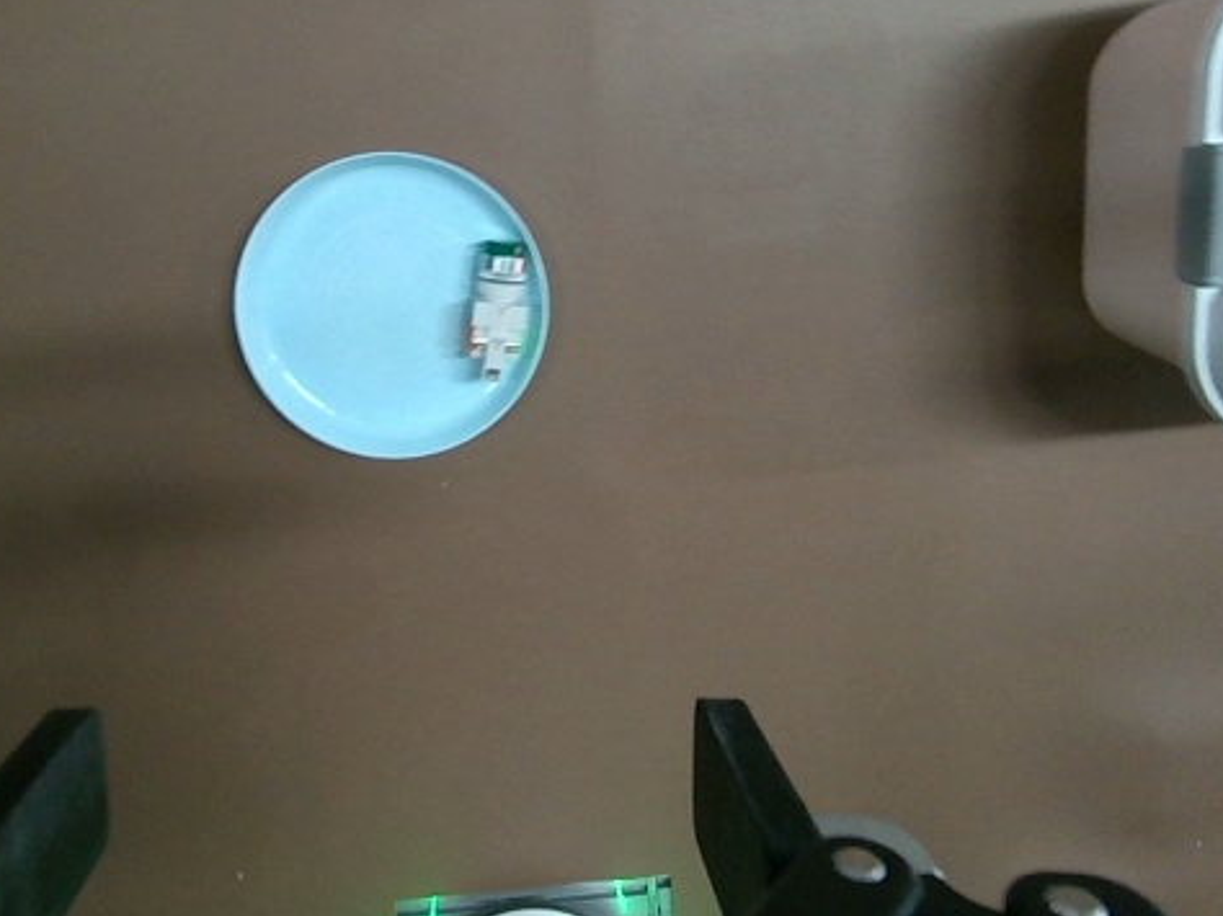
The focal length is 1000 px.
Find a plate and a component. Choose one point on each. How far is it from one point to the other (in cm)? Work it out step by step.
Plate: pixel (359, 300), depth: about 60.7 cm
Component: pixel (499, 308), depth: about 57.7 cm
Gap in the image plane: about 8.4 cm
Depth gap = 60.7 - 57.7 = 3.0 cm
Distance = sqrt(gap in the image plane^2 + depth gap^2) = sqrt(8.4^2 + 3.0^2) = 8.9 cm
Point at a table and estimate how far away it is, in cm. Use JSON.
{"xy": [396, 806], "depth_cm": 69.1}
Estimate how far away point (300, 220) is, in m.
0.594
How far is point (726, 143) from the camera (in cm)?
58.7
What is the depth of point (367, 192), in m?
0.591
